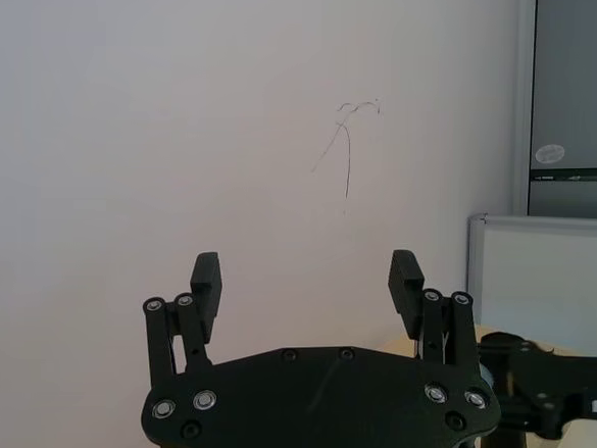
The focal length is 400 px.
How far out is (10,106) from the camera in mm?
299

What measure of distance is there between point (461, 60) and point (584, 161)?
471 millimetres

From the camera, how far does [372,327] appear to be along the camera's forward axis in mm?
684

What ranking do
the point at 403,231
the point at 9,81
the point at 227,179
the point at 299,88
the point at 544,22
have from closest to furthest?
the point at 9,81, the point at 227,179, the point at 299,88, the point at 403,231, the point at 544,22

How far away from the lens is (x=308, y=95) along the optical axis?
51.5 cm

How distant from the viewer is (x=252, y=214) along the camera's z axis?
0.474 m

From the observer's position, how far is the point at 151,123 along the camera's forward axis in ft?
1.231

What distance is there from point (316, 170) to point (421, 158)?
0.284m

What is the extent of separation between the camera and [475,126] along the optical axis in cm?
88.0

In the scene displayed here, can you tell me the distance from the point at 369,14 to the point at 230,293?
1.456 feet

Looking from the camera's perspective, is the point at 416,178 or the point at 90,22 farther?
the point at 416,178

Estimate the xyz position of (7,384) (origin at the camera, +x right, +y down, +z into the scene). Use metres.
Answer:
(-0.228, 0.125, 0.316)

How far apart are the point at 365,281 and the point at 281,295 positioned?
0.188 metres

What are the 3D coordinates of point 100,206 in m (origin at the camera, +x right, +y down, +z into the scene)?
(-0.174, -0.015, 0.353)

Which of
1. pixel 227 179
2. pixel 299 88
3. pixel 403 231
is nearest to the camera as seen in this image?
pixel 227 179

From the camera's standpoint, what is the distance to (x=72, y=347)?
0.348 m

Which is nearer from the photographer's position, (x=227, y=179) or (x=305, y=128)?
(x=227, y=179)

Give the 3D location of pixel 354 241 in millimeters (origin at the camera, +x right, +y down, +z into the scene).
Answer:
(87, 27, 621)

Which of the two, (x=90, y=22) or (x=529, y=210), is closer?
(x=90, y=22)

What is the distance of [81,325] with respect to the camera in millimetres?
351

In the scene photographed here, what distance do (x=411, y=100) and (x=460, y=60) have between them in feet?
0.671

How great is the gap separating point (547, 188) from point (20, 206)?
3.808ft

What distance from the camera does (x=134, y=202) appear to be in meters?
0.374
